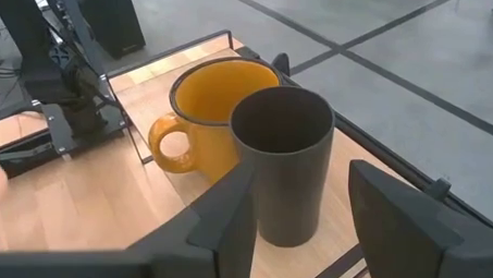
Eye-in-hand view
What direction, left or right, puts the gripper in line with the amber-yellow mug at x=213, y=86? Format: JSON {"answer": "left"}
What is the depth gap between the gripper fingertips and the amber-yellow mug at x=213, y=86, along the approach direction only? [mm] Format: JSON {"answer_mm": 286}
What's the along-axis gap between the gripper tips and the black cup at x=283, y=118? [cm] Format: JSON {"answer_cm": 16.9}
